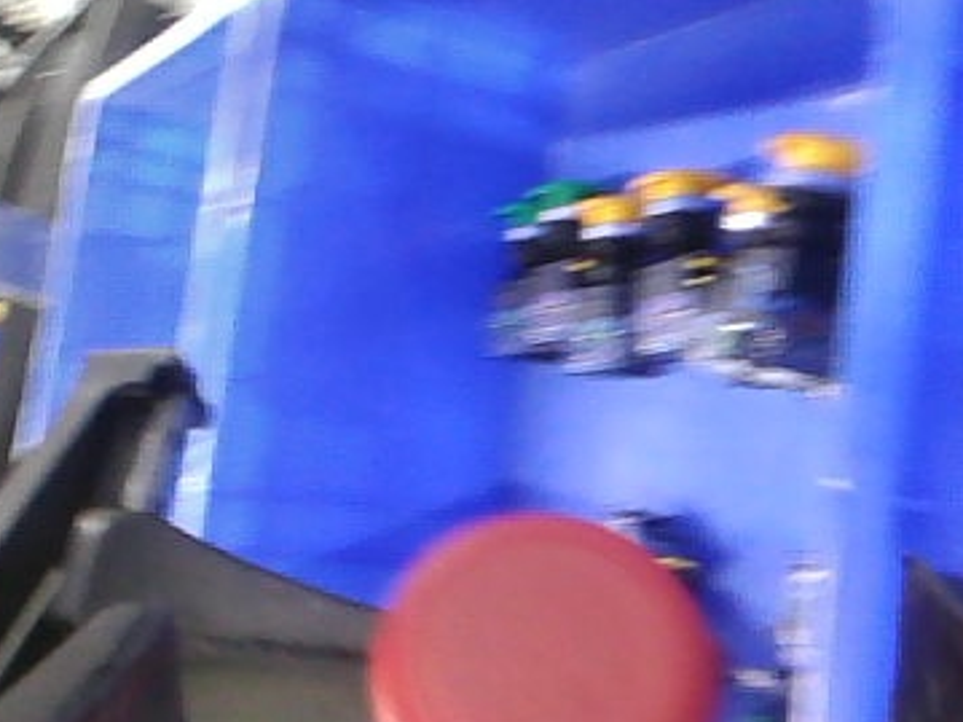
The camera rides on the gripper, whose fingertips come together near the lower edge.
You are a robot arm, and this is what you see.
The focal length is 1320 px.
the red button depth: 14 centimeters
